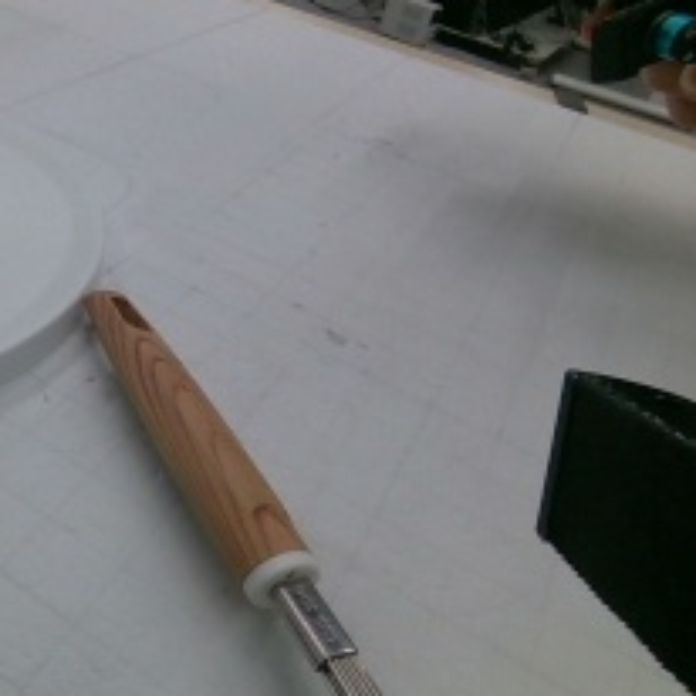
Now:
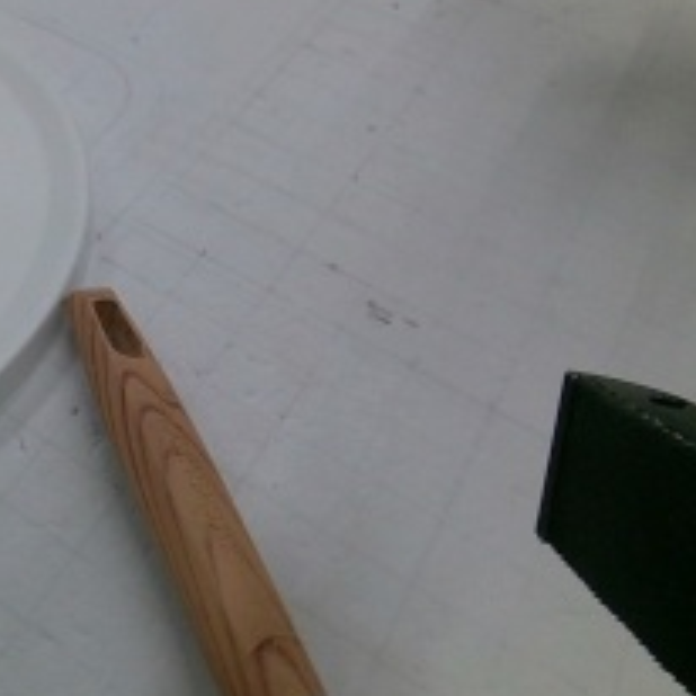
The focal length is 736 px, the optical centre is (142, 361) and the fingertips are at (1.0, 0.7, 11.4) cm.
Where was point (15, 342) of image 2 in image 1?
[44, 319]
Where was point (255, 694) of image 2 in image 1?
[255, 541]
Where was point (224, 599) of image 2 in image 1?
[227, 478]
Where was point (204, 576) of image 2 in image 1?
[210, 465]
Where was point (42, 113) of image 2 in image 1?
[66, 183]
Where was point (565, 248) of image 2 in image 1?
[478, 309]
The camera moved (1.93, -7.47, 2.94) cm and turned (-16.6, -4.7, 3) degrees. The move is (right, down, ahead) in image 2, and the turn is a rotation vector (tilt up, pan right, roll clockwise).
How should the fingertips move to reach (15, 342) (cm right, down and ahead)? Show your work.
In image 1: (44, 319)
Lens distortion: small
Without the rotation = (44, 319) rotated by (16.6, 4.7, -3) degrees = (93, 100)
Disparity in y = 100 - 342 = -242 px
Pixels from centre = 100 - 361 = -261 px
Depth = (focal length * move down - pixels from centre * move ahead) / disparity = (736 * (-7.47) - (-261) * 2.94) / (-242) = (-5497.92 - (-767.34)) / (-242) = -4730.58 / (-242) = 19.5 cm
Right of the camera = (x - centre x) * depth / focal length = (15 - 142) * 19.5 / 736 = -3.4 cm
Down from the camera = (y - centre y) * depth / focal length = (342 - 361) * 19.5 / 736 = -0.5 cm
From the fingertips = (right, down, depth) - fingertips = (-3.4, -0.5, 19.5) - (1.0, 0.7, 11.4) = (-4.4, -1.2, 8.1) cm
Would the fingertips close on that exact spot? no
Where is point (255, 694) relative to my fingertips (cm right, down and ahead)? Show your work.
In image 1: (255, 541)
Lens distortion: small
Without the rotation = (255, 541) rotated by (16.6, 4.7, -3) degrees = (318, 318)
Disparity in y = 318 - 694 = -376 px
Pixels from centre = 318 - 361 = -43 px
Depth = (focal length * move down - pixels from centre * move ahead) / disparity = (736 * (-7.47) - (-43) * 2.94) / (-376) = (-5497.92 - (-126.42)) / (-376) = -5371.5 / (-376) = 14.3 cm
Right of the camera = (x - centre x) * depth / focal length = (255 - 142) * 14.3 / 736 = 2.2 cm
Down from the camera = (y - centre y) * depth / focal length = (694 - 361) * 14.3 / 736 = 6.5 cm
From the fingertips = (right, down, depth) - fingertips = (2.2, 6.5, 14.3) - (1.0, 0.7, 11.4) = (1.2, 5.8, 2.9) cm
Would the fingertips close on that exact spot? no
